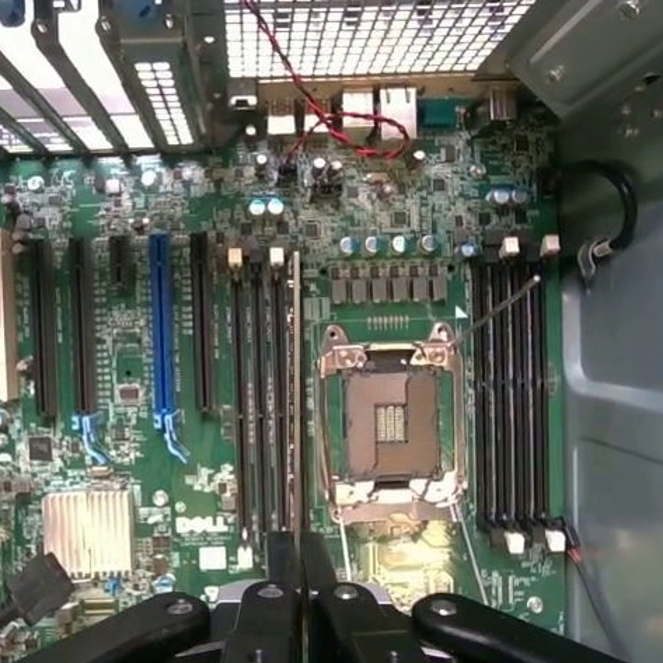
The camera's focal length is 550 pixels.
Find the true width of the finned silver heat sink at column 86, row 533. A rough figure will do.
About 2 in
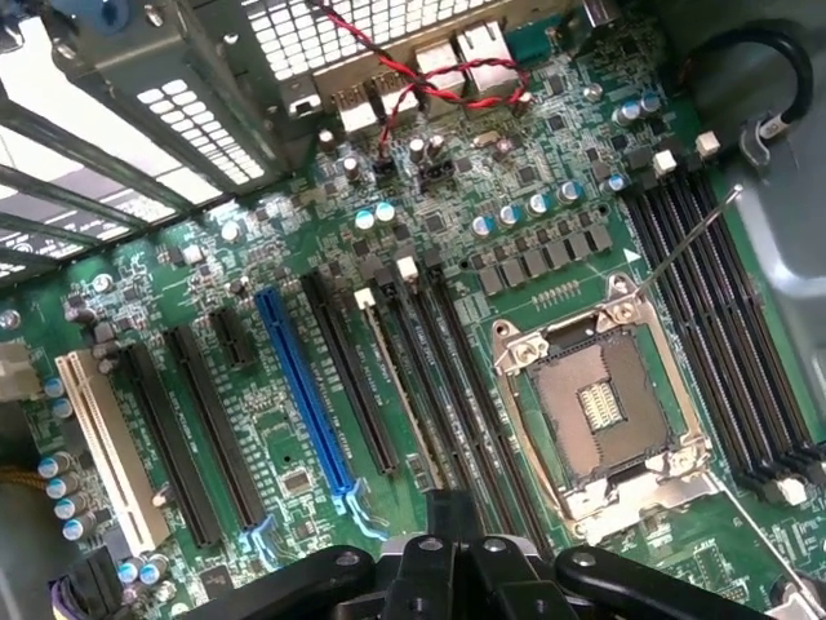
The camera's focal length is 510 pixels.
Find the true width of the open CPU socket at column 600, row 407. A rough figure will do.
About 3 in
